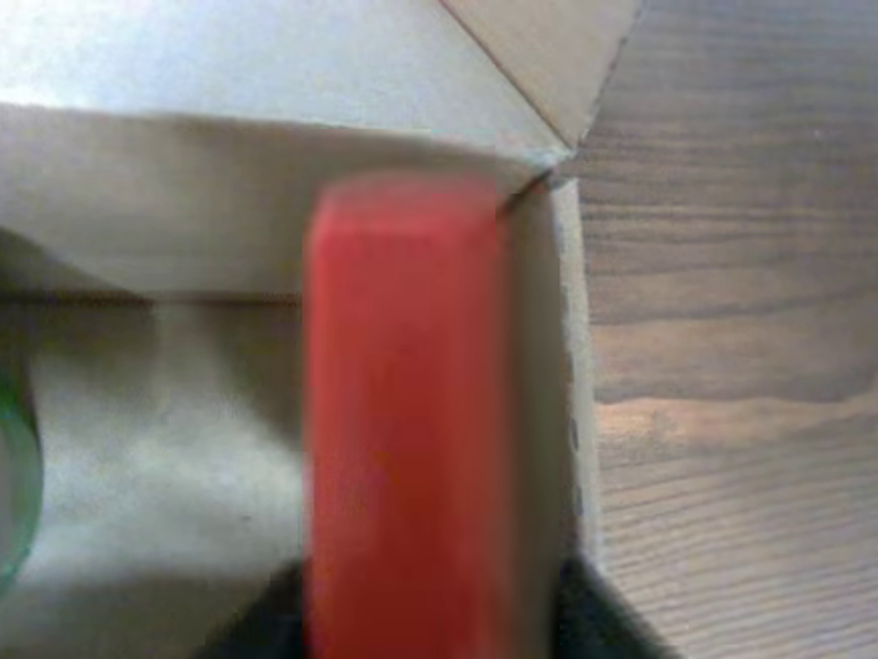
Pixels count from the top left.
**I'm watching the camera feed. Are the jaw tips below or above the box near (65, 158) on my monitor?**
below

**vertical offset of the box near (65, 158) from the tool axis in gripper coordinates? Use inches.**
up: 2.3

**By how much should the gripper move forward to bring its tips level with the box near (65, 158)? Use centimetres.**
2.1

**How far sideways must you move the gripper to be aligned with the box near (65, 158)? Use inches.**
left: 2.0

